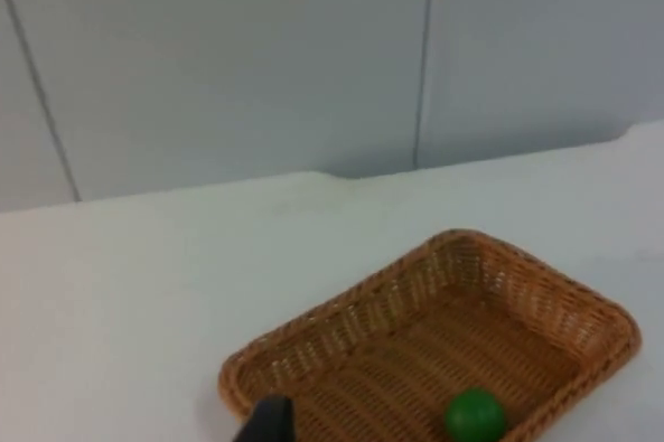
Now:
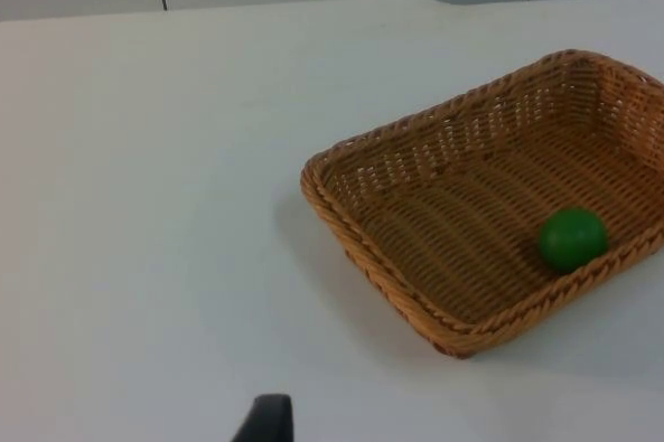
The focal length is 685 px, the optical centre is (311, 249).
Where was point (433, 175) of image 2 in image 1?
[344, 356]
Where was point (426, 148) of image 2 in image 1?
[334, 334]
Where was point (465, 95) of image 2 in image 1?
[364, 282]
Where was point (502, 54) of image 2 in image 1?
[395, 226]
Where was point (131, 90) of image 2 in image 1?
[44, 288]
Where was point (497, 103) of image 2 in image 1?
[394, 285]
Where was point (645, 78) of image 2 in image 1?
[521, 254]
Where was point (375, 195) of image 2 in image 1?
[291, 384]
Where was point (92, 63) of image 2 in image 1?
[3, 262]
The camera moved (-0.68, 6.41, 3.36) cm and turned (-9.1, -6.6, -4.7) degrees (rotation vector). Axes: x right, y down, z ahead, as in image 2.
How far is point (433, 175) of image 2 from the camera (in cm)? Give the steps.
Match in image 1: (344, 356)
Lens distortion: small
Corrected for the turn = (344, 356) rotated by (9.1, 6.6, 4.7) degrees = (419, 253)
Shift in y = 253 − 175 = 78 px
Pixels from centre = 253 − 249 = 4 px
Depth = (focal length × move down − pixels from centre × move ahead) ÷ shift = (685 × 6.41 − 4 × 3.36) ÷ 78 = (4390.85 − 13.44) ÷ 78 = 4377.41 ÷ 78 = 56.1 cm
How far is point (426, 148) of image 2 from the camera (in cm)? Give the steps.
Match in image 1: (334, 334)
Lens distortion: small
Corrected for the turn = (334, 334) rotated by (9.1, 6.6, 4.7) degrees = (411, 230)
Shift in y = 230 − 148 = 82 px
Pixels from centre = 230 − 249 = -19 px
Depth = (focal length × move down − pixels from centre × move ahead) ÷ shift = (685 × 6.41 − (-19) × 3.36) ÷ 82 = (4390.85 − (-63.84)) ÷ 82 = 4454.69 ÷ 82 = 54.3 cm
